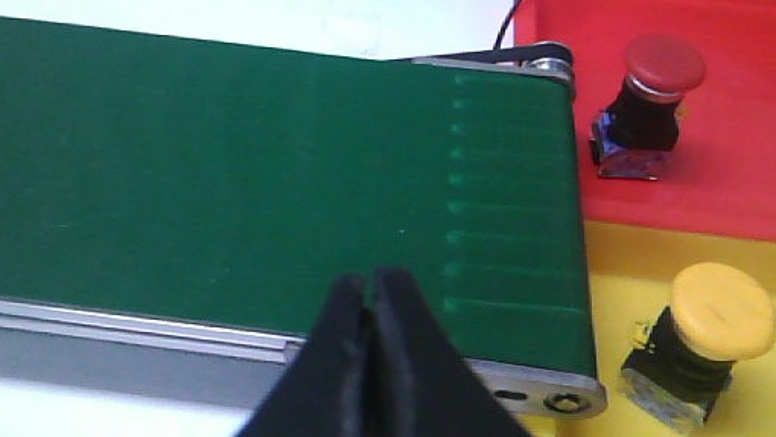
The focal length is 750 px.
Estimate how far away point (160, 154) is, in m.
0.320
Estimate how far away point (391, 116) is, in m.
0.340
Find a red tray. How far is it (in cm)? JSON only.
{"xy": [763, 166], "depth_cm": 41.8}
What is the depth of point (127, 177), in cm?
31.1
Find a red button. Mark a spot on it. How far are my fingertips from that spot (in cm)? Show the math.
Where the fingertips would meet: pixel (384, 332), depth ~ 11.7 cm
Red button: pixel (665, 64), depth ~ 35.8 cm
Forward = object depth - fingertip depth = 35.8 - 11.7 = 24.1 cm
Right of the fingertips ~ 14.0 cm
Down from the fingertips ~ -6.2 cm
Total distance = sqrt(forward**2 + right**2 + down**2) = sqrt(24.1**2 + 14.0**2 + (-6.2)**2) = 28.6 cm
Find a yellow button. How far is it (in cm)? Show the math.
Position in the image: (723, 312)
Edges: (671, 311), (775, 311)
Span in pixels = 775 - 671 = 104 px
Real span ~ 3.6 cm
Depth = focal length * real span / span in pixels = 750 * 3.6 / 104 = 26.0 cm
